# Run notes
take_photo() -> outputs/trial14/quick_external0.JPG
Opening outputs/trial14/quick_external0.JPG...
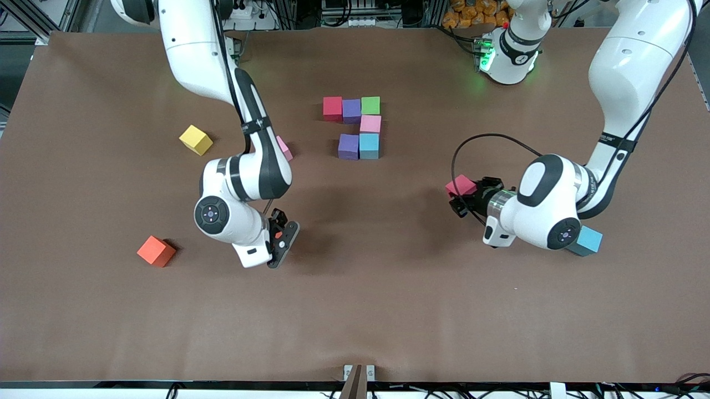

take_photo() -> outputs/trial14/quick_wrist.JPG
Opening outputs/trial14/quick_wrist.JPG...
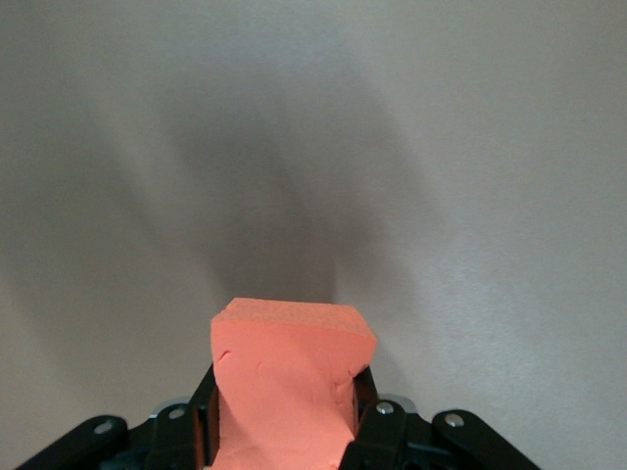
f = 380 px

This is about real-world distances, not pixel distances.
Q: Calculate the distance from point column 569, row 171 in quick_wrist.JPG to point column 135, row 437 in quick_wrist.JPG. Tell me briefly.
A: ~227 millimetres
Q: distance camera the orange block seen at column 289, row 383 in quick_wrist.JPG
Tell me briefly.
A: 135 millimetres from the camera.
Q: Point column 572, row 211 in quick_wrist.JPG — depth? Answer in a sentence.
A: The depth is 200 millimetres.
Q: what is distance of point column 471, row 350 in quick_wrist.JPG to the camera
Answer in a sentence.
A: It's roughly 213 millimetres from the lens.
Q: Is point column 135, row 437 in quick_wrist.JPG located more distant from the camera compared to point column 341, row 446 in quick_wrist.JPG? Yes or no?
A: no
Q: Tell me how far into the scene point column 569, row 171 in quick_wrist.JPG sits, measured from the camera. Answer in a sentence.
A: It's 199 millimetres away.
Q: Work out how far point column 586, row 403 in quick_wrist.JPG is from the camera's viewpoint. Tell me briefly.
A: Around 204 millimetres.
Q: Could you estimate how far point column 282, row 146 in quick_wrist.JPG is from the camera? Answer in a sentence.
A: It's roughly 224 millimetres from the lens.
